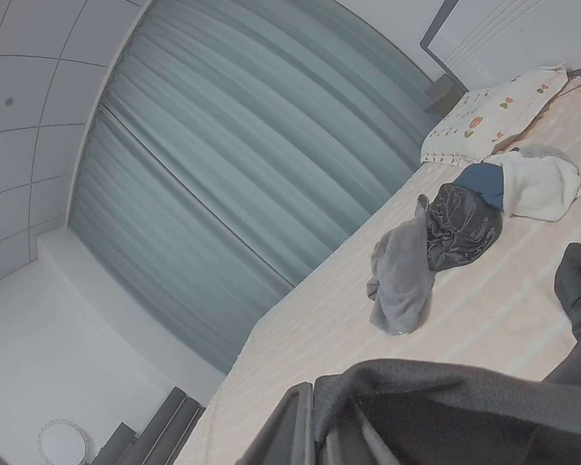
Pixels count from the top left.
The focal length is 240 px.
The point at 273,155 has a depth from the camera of 159.6 cm.
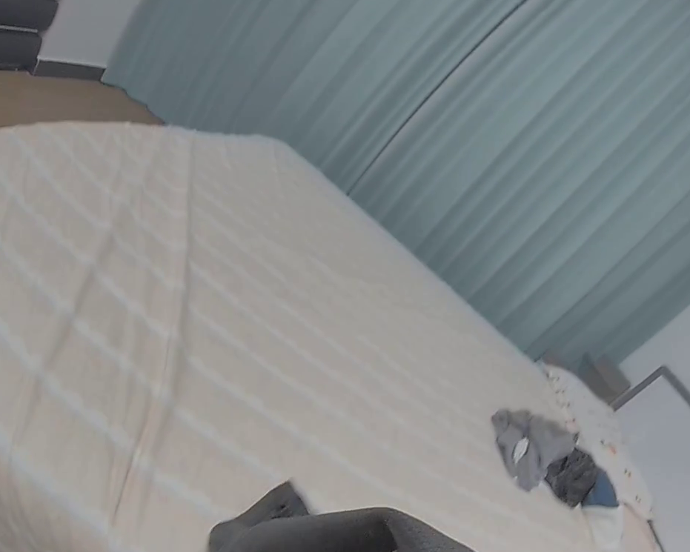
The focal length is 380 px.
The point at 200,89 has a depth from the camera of 192.1 cm.
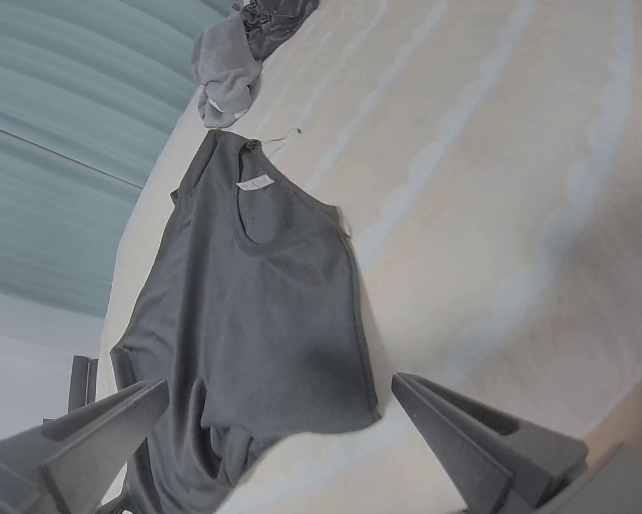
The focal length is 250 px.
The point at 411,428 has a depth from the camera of 9.9 cm.
